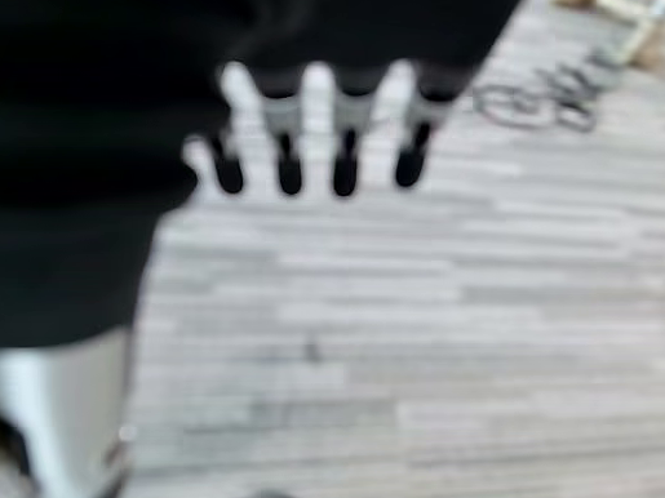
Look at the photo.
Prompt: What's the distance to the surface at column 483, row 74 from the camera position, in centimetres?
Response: 128.3 centimetres.

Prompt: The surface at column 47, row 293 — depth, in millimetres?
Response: Close to 94 millimetres.

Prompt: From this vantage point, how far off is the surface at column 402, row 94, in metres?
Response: Roughly 1.164 metres.

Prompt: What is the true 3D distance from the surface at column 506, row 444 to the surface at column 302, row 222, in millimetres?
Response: About 520 millimetres, straight-line.

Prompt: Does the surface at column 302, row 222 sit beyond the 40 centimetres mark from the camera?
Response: Yes

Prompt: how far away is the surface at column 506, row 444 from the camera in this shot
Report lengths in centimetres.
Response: Roughly 60.9 centimetres.

